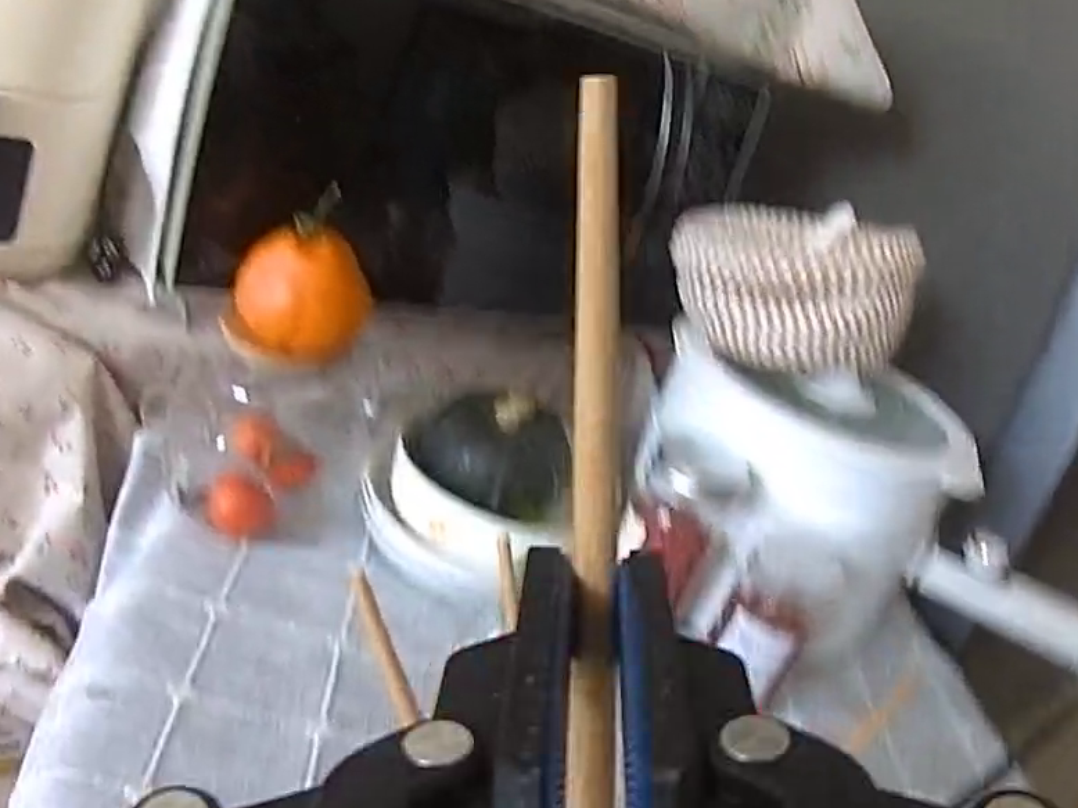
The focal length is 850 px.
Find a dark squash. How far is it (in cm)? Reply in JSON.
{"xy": [493, 449], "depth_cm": 52.2}
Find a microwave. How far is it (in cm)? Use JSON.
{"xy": [378, 63], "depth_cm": 51.7}
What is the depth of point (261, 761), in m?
0.35
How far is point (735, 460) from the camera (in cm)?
50.0
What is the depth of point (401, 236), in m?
0.59
